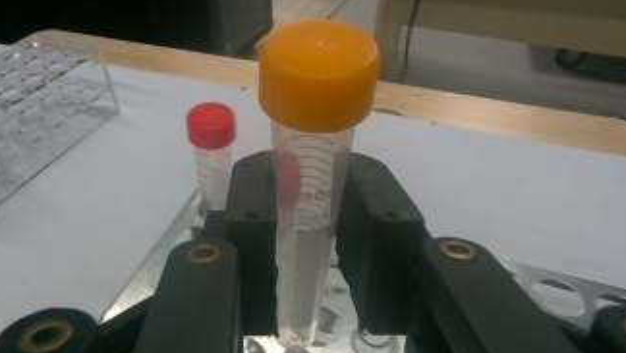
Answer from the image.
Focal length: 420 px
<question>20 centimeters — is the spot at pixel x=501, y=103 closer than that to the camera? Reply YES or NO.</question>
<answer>NO</answer>
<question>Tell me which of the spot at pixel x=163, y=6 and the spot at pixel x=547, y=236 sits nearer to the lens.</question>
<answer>the spot at pixel x=547, y=236</answer>
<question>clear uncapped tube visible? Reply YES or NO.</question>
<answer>NO</answer>
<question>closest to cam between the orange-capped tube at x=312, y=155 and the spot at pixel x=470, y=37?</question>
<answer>the orange-capped tube at x=312, y=155</answer>
